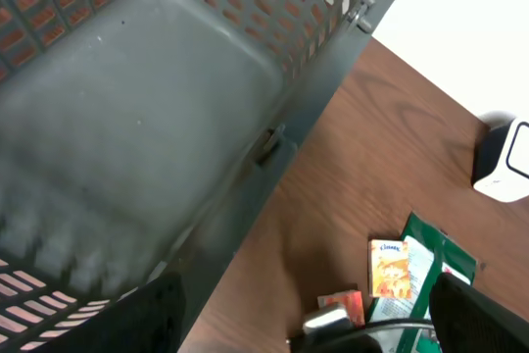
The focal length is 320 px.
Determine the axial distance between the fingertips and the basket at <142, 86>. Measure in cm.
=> About 31.9 centimeters.
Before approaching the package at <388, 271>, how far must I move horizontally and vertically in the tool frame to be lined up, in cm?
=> You'd move 11.0 centimeters to the right and 22.3 centimeters down.
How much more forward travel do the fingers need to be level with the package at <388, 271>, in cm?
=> Around 25.1 centimeters forward.
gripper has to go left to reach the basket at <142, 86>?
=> Yes
